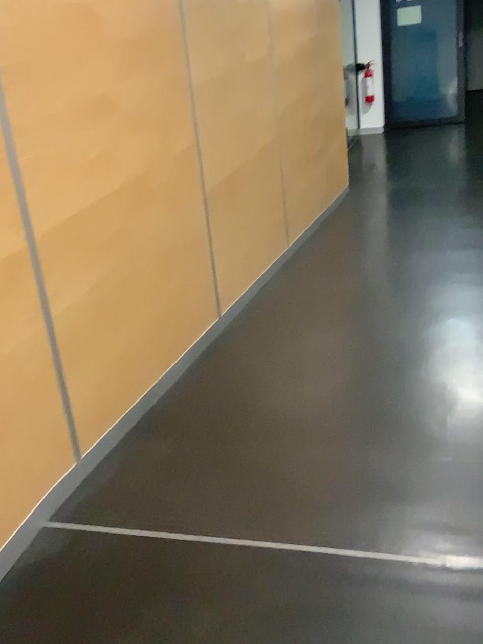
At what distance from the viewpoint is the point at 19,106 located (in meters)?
2.35

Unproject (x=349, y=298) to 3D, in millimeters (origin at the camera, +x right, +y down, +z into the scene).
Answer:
(587, -127, 4480)

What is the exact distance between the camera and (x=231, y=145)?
14.4ft

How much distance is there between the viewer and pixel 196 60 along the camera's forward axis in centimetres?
389

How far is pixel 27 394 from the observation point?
240cm

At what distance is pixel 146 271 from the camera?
329cm

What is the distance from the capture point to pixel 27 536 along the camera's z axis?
2368 millimetres

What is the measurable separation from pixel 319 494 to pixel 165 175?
63.4 inches

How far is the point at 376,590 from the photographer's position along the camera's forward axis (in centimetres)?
205

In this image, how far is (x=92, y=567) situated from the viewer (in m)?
2.25

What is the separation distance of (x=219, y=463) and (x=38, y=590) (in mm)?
783

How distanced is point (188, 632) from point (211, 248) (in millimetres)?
2391

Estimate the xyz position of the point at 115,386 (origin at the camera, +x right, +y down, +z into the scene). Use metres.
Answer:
(-0.47, 0.24, 3.00)

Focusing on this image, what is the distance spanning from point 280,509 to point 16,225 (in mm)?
1144

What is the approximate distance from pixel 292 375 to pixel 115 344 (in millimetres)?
836

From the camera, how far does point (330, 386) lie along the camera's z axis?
3316mm

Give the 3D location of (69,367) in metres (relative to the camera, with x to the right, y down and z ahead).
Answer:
(-0.57, 0.15, 2.65)
